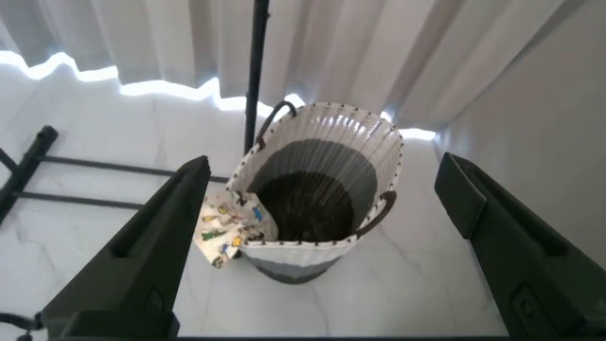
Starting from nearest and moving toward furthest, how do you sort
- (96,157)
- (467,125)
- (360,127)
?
(360,127) → (96,157) → (467,125)

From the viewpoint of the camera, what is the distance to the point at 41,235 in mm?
887

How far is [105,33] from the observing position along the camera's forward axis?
1036mm

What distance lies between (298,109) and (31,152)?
3.019 ft

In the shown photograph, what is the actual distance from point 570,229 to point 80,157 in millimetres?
1597

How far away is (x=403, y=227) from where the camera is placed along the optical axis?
1.190m

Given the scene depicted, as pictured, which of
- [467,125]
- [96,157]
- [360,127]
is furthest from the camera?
[467,125]

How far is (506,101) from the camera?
3.870 ft

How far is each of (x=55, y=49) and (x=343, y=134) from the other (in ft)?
3.864

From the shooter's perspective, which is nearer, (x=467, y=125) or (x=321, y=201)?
(x=321, y=201)

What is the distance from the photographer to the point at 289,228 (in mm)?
1051

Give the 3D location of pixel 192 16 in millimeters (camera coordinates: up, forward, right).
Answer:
(500, 985, -353)

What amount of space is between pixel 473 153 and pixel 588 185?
428 millimetres

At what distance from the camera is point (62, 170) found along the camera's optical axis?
1007 mm

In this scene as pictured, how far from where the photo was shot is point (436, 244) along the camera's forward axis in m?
1.185

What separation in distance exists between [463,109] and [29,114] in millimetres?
1747

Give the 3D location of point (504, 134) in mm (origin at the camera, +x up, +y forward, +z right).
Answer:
(139, 1162, 782)

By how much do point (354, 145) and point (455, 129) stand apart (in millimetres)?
741

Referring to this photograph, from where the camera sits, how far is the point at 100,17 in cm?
99.3

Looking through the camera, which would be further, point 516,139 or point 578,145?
point 516,139

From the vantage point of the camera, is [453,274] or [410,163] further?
[410,163]

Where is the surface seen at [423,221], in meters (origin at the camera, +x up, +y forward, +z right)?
(-0.206, 1.230, 0.496)

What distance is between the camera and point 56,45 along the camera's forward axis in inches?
45.70
